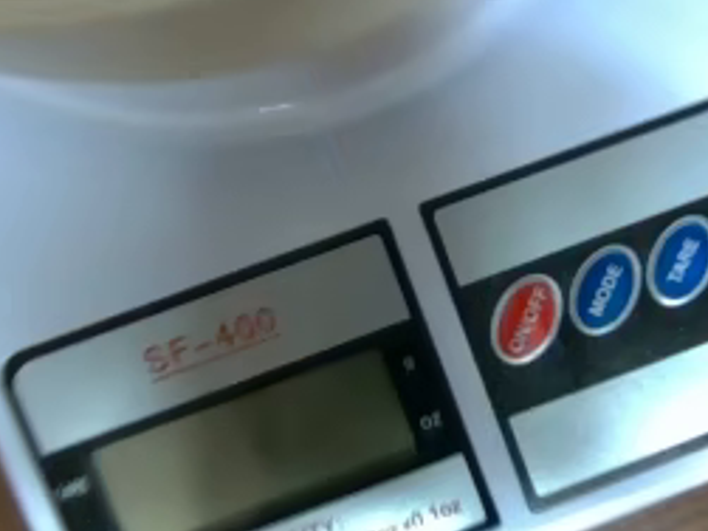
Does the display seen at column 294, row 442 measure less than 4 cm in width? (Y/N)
Y

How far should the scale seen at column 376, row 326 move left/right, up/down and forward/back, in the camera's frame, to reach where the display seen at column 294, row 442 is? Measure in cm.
left 1; down 2; forward 0

